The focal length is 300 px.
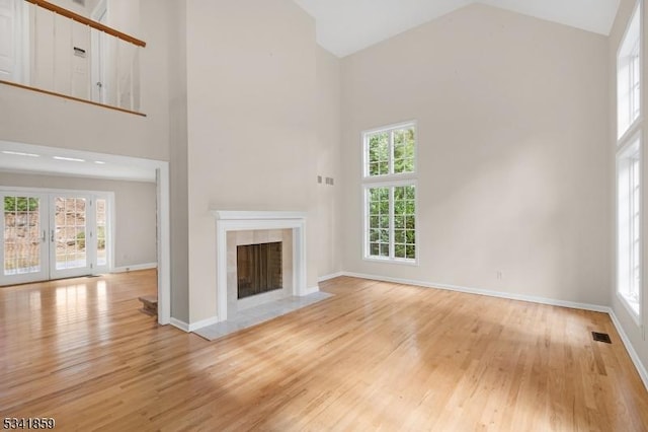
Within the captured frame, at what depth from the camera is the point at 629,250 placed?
3506 mm

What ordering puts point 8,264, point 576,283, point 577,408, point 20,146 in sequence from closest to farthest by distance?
point 577,408, point 20,146, point 576,283, point 8,264

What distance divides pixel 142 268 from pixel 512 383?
8.85 m

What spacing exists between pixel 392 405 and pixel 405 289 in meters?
3.50

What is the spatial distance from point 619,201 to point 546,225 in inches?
40.2

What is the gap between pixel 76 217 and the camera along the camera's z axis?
287 inches

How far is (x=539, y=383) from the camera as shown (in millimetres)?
2449

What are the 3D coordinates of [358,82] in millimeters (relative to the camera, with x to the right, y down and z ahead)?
(757, -2885, 6559)

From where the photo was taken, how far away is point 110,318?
409 cm

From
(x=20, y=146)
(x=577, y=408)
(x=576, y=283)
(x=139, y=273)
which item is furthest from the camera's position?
(x=139, y=273)

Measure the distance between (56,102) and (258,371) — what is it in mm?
3310

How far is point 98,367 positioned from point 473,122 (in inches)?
235

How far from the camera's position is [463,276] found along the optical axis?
209 inches

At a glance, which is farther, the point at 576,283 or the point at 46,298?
the point at 46,298

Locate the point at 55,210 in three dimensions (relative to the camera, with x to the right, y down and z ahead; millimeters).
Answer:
(-6168, -128, 6945)

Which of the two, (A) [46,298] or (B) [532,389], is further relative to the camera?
(A) [46,298]

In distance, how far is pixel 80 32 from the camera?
5.49m

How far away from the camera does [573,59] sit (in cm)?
434

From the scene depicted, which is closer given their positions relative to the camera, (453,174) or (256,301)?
(256,301)

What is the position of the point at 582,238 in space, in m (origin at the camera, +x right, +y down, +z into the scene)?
(3.68, 0.32, 4.30)

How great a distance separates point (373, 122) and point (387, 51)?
4.66ft

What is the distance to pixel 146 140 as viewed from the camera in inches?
146

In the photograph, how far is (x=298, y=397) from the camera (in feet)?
7.48
